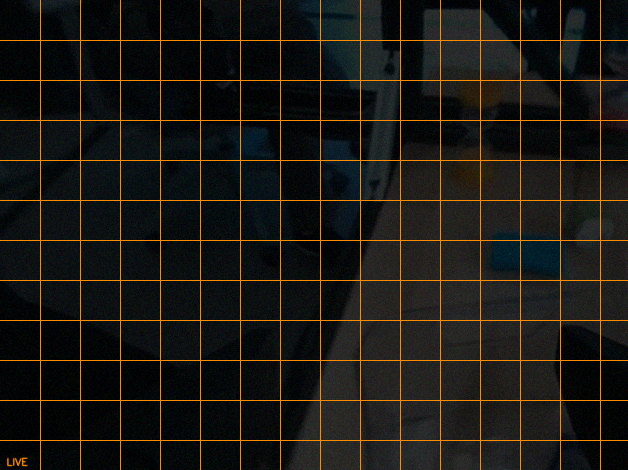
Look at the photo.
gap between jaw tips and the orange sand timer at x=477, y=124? 444 millimeters.
